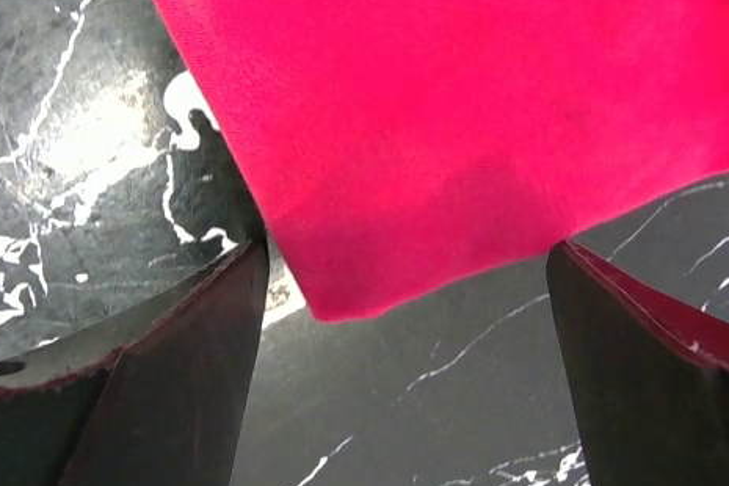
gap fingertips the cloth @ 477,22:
6 centimetres
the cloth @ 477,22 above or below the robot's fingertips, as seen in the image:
above
